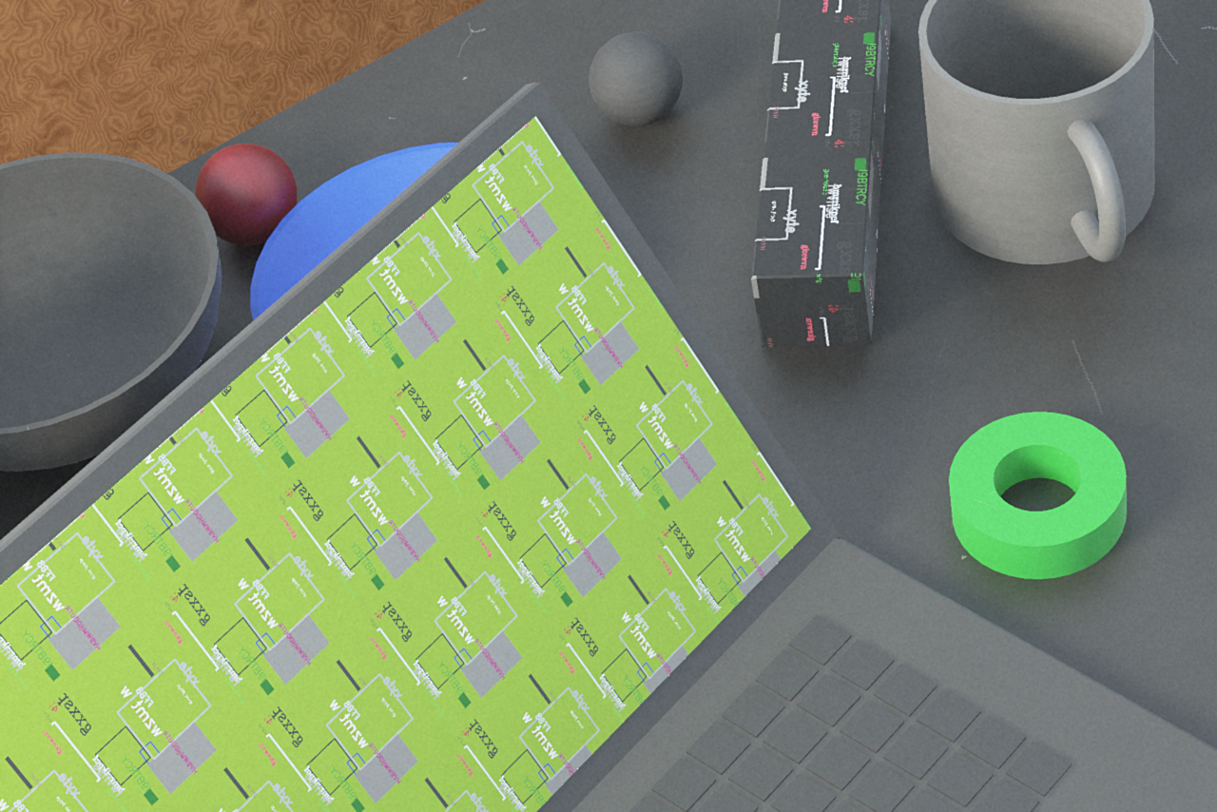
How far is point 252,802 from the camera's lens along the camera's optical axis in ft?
3.11

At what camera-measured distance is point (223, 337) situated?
1210 mm

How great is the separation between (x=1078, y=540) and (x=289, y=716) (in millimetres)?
294

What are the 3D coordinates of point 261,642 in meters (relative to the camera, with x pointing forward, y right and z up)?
(0.951, -0.112, -0.077)

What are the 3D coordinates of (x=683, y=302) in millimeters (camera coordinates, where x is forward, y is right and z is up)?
(1043, 27, 37)

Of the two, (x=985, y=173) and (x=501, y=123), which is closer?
(x=501, y=123)

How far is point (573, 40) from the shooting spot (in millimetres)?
1301

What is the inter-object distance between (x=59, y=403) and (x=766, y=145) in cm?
30.5

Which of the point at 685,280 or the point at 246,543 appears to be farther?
the point at 685,280

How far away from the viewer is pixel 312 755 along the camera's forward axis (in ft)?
3.15

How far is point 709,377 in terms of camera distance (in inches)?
41.27

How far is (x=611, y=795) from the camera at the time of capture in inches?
40.00

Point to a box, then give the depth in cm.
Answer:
(821, 174), 116.4 cm

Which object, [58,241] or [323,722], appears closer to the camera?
[323,722]

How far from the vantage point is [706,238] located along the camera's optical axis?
3.960 ft

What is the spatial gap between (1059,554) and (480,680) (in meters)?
0.22

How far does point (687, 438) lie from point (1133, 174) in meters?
0.23

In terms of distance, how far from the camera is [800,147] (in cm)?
117.6
